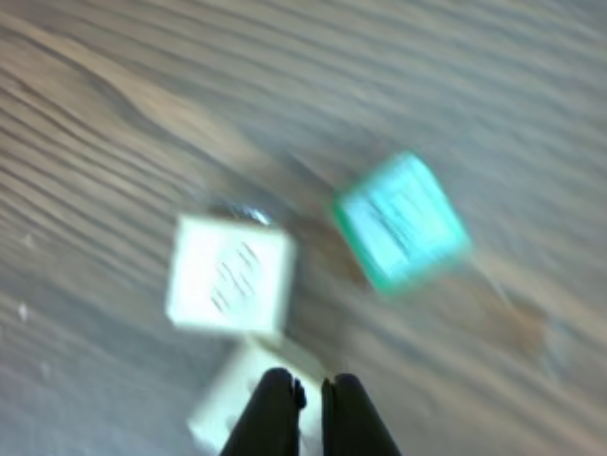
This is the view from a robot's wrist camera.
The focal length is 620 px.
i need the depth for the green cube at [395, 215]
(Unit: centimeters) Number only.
17.0

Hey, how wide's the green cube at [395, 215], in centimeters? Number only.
2.9

